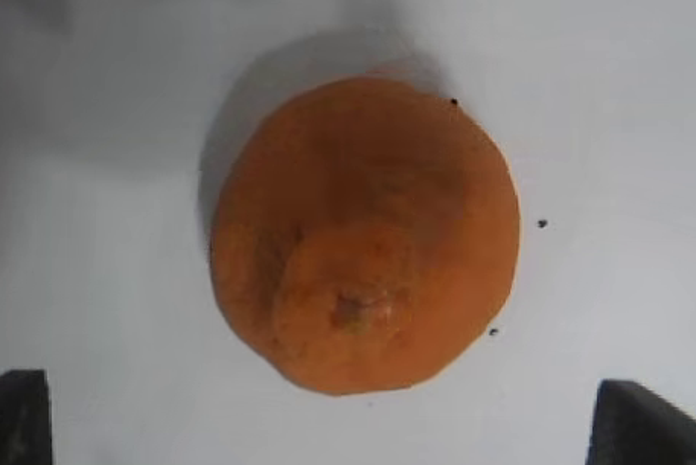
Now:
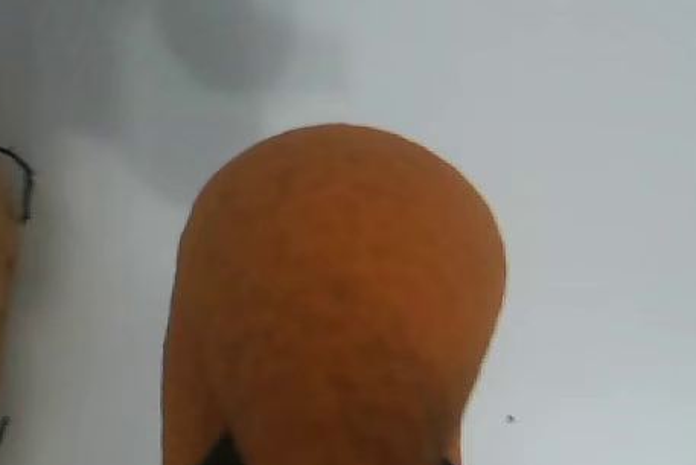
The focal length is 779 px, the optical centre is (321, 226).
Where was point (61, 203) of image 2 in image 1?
out of view
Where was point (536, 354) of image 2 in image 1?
[481, 39]
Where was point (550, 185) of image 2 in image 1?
out of view
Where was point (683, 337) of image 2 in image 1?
out of view
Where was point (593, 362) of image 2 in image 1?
[558, 37]
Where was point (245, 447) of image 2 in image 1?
on the gripper
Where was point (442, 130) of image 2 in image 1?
out of view
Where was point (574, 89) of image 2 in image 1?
out of view
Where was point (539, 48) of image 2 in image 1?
out of view
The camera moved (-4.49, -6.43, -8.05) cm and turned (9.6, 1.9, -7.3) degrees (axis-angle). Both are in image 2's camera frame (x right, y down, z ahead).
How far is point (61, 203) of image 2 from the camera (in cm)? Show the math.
Match in image 1: out of view, so can't triangulate
Estimated depth ≈ 35.7 cm
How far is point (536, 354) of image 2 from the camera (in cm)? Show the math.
Match in image 1: (481, 39)
Lens distortion: small
Corrected for the turn = (481, 39) rotated by (-9.6, -1.9, 7.3) degrees = (464, 193)
Parallax in y = 193 − 354 = -161 px
Pixels from centre = 193 − 226 = -33 px
Depth = (focal length × move down − pixels from centre × move ahead) ÷ parallax = (779 × (-6.43) − (-33) × (-8.05)) ÷ (-161) = (-5008.97 − 265.65) ÷ (-161) = -5274.62 ÷ (-161) = 32.8 cm
